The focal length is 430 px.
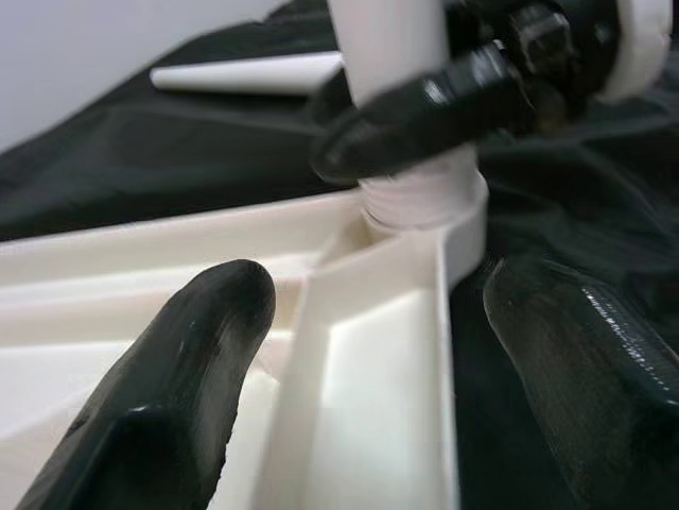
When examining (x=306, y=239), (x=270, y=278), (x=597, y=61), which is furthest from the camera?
(x=306, y=239)

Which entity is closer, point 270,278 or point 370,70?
point 270,278

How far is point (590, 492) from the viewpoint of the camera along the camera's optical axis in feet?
0.224

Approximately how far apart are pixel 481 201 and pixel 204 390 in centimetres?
16.3

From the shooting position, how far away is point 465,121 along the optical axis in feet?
0.468

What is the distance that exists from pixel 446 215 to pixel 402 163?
0.046 metres

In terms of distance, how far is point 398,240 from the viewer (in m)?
0.192

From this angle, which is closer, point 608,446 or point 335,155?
point 608,446

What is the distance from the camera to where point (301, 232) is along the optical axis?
0.742 feet

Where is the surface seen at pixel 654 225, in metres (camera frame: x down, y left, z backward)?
(-0.011, -0.149, -0.208)

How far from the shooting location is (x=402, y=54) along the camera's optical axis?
5.88 inches

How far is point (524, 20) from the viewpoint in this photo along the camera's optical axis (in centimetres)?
13.5

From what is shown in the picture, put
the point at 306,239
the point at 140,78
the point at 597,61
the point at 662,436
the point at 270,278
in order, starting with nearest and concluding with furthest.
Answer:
the point at 662,436, the point at 270,278, the point at 597,61, the point at 306,239, the point at 140,78

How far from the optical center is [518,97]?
14.0 cm

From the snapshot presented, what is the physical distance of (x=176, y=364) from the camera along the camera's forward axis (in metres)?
0.061

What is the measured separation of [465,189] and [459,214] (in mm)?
11

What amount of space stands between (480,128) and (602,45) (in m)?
0.045

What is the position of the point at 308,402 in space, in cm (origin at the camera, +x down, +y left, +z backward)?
(5.9, 1.3, -16.7)

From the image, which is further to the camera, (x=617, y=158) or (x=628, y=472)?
(x=617, y=158)

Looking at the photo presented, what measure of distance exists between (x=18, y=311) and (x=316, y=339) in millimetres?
177

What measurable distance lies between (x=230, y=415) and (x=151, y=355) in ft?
0.076

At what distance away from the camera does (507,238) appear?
0.219 metres

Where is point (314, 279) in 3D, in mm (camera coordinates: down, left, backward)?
(14, 12, -193)
